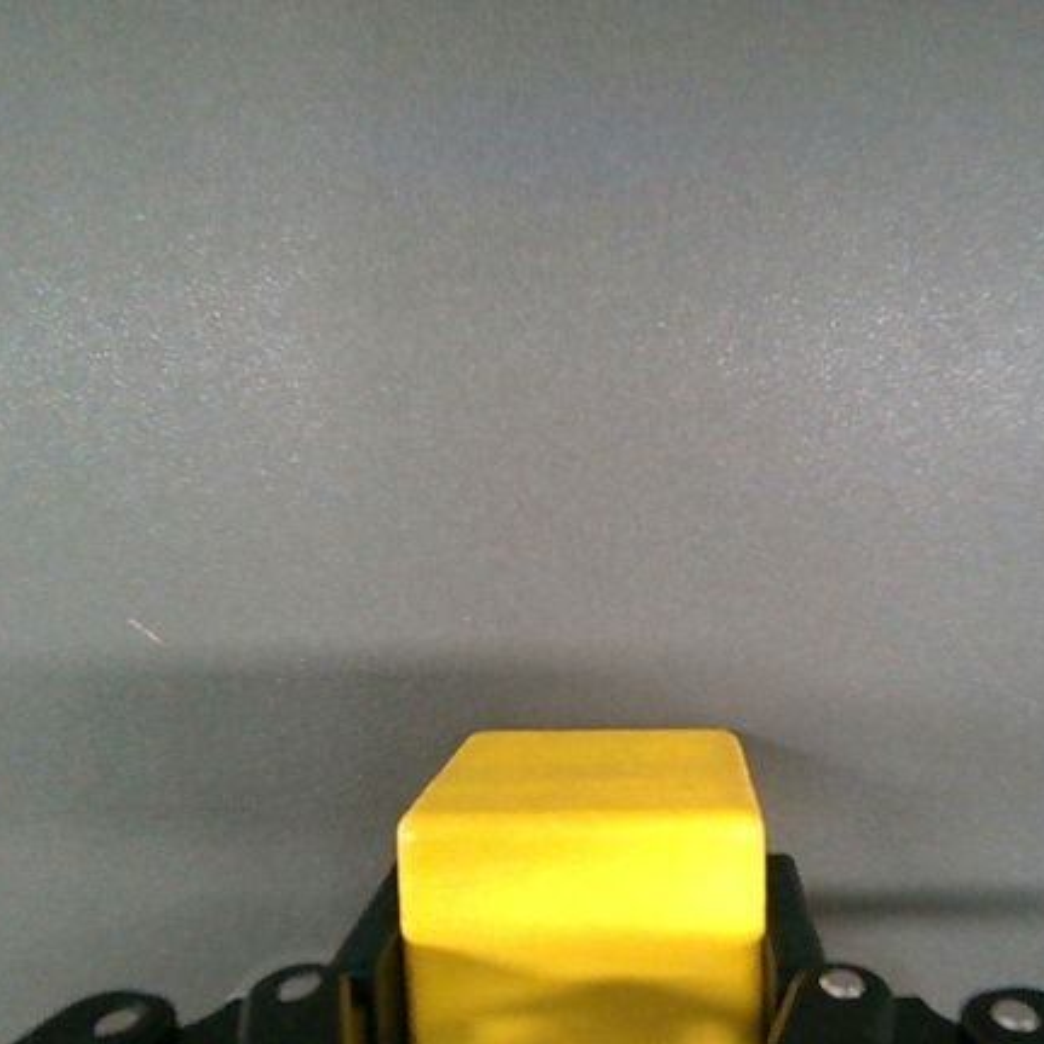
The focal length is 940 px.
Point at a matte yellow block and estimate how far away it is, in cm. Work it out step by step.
Location: (577, 865)
Edges: (405, 943), (759, 943)
Apparent size = 759 - 405 = 354 px
Real size ≈ 4.8 cm
Distance from the camera = focal length * real size / apparent size = 940 * 4.8 / 354 = 12.7 cm
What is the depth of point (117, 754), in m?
0.17
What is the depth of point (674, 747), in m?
0.16
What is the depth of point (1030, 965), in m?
0.17
